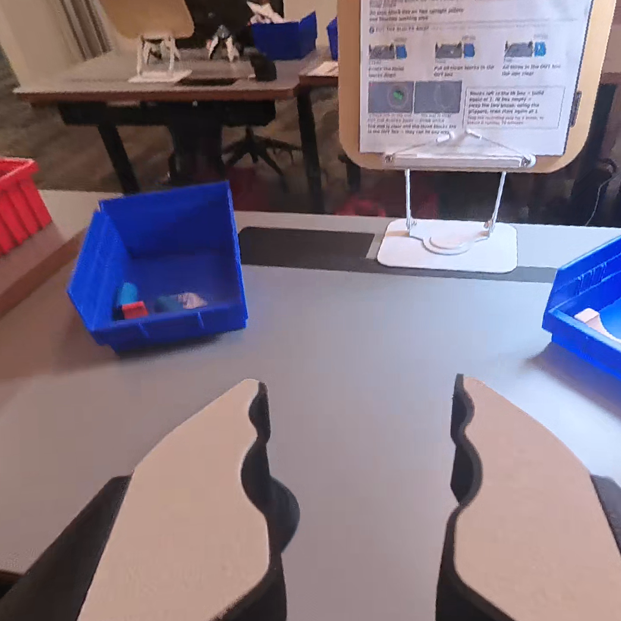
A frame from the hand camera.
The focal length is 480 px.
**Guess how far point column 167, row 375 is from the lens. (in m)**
Approximately 0.648 meters.

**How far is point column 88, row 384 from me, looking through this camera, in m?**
Approximately 0.654 meters.

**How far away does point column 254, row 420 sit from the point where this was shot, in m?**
Approximately 0.109 meters.

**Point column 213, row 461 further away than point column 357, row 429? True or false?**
False.

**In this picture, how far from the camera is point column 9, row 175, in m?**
Approximately 0.928 meters.

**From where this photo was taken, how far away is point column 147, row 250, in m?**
Approximately 0.918 meters.

